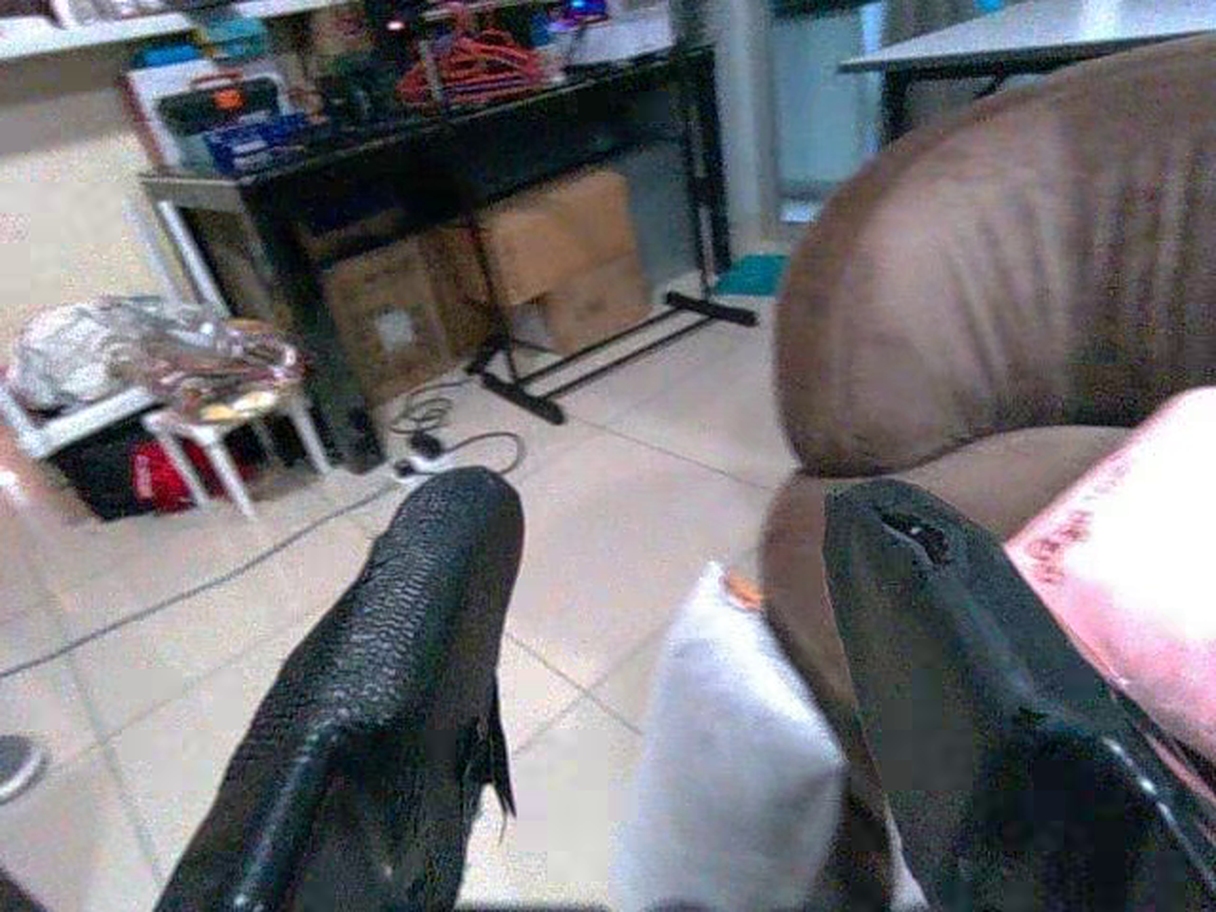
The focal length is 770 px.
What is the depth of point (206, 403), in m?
1.57
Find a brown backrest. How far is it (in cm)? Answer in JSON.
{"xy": [1011, 274], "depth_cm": 79.6}
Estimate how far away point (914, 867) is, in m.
0.08
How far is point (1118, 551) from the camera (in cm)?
48.5
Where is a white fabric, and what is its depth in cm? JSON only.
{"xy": [732, 817], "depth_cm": 63.8}
